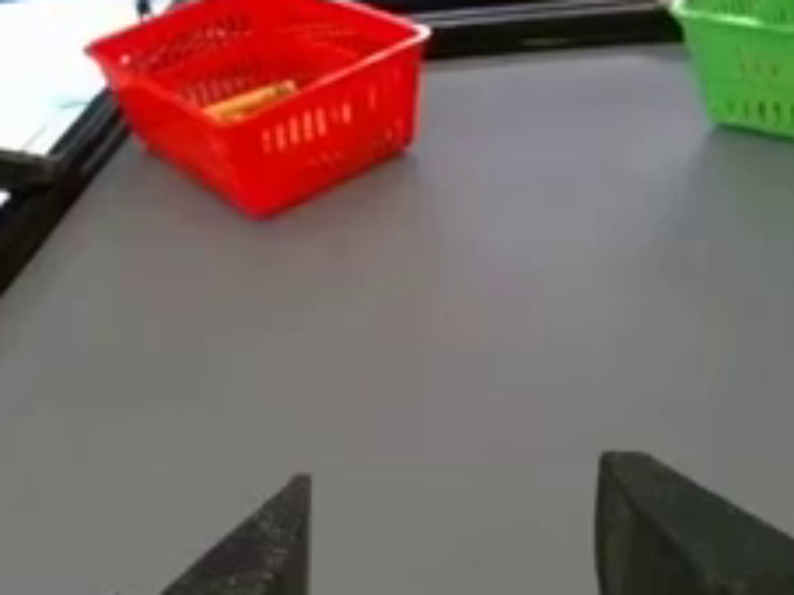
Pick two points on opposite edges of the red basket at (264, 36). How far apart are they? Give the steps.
Physical size ≈ 13.2 cm
Edge pixels: (150, 145), (397, 22)
Size in pixels = √((397 - 150)² + (145 - 22)²) = 276 px
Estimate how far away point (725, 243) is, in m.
0.430
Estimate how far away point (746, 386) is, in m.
0.364
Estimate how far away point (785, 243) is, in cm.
42.3
